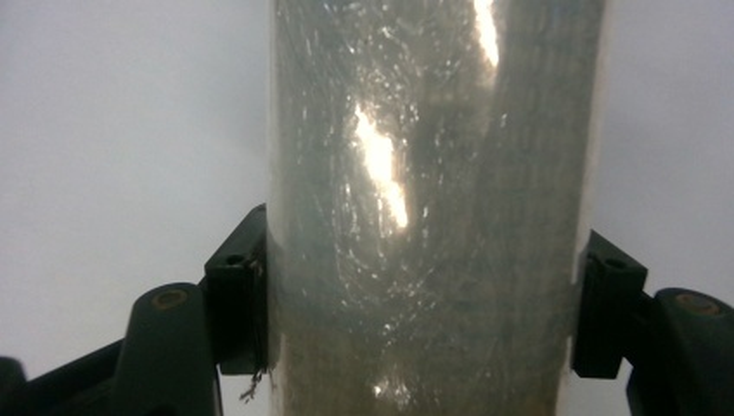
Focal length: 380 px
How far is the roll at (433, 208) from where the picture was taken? 6.1 centimetres
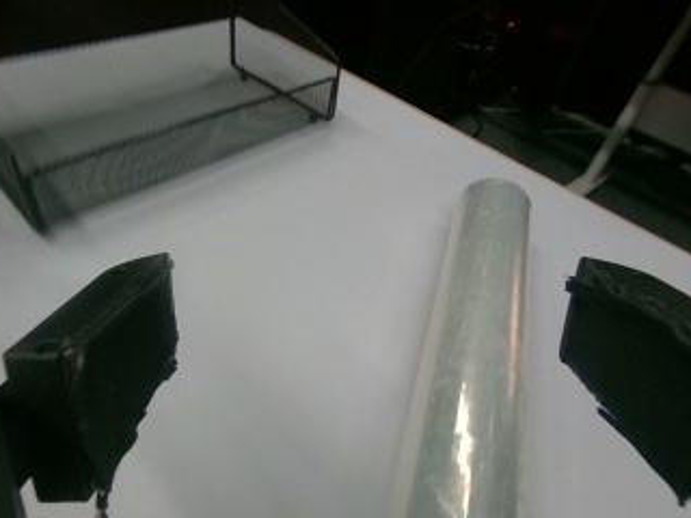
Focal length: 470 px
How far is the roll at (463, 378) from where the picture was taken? 24.1 centimetres
